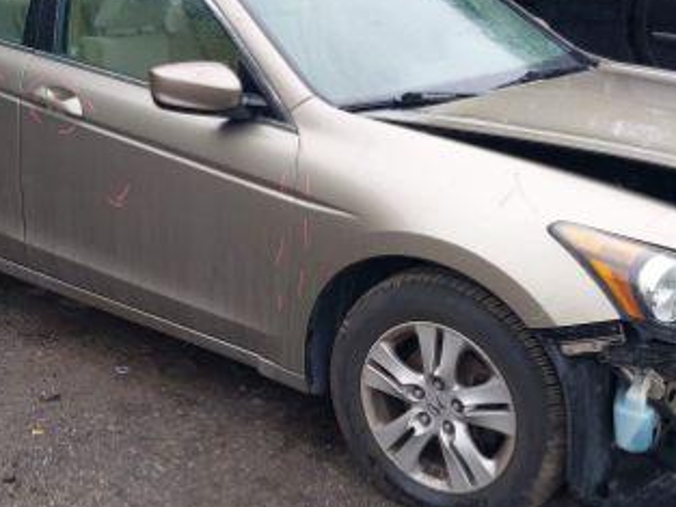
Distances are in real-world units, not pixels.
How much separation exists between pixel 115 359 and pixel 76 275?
0.41 meters

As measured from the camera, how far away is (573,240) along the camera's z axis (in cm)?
291

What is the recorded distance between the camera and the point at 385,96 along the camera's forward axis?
3574mm

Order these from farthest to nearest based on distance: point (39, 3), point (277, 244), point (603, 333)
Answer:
point (39, 3)
point (277, 244)
point (603, 333)

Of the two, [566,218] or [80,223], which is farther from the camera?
[80,223]

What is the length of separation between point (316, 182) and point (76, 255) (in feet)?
3.71

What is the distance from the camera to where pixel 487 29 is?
4.21 metres

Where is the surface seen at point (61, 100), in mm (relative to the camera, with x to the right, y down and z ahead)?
(-946, -526, 3952)

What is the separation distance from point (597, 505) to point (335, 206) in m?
1.06

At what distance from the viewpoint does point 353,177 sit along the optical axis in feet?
10.7

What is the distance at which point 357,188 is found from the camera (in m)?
3.23

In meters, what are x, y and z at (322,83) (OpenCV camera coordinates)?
(-0.05, -0.52, 3.52)

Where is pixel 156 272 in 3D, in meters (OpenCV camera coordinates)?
(-0.59, 0.06, 3.80)

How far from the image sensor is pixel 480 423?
10.3 ft

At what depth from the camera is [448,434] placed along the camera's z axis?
3.20 meters

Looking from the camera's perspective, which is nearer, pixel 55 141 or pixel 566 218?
pixel 566 218

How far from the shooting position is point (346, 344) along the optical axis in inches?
132

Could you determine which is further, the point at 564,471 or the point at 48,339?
the point at 48,339

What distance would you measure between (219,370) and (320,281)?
103 centimetres

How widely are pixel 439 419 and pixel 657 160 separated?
0.92m

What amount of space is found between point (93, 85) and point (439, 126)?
50.2 inches

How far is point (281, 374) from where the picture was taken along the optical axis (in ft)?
11.7

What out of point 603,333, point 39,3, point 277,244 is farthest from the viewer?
point 39,3
